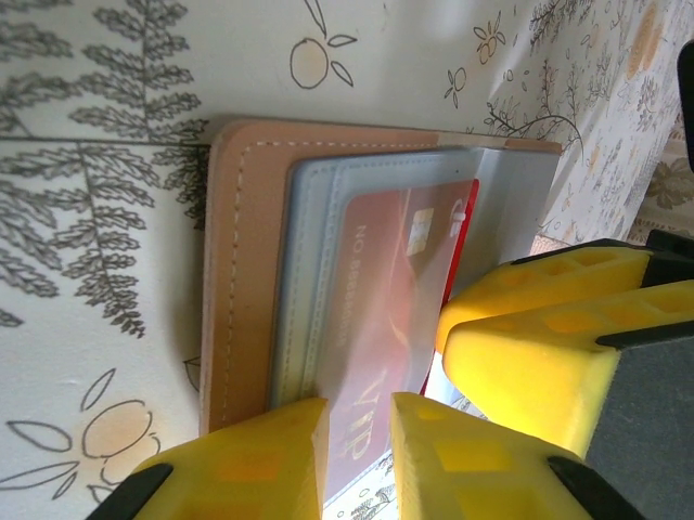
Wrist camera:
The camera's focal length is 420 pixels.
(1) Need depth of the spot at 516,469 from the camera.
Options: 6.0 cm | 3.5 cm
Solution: 6.0 cm
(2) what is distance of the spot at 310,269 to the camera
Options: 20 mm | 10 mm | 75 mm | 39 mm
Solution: 75 mm
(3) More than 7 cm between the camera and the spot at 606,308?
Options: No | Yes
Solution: Yes
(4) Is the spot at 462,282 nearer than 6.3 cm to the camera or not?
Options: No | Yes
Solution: No
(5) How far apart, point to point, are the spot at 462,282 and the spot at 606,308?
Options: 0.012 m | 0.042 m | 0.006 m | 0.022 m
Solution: 0.042 m
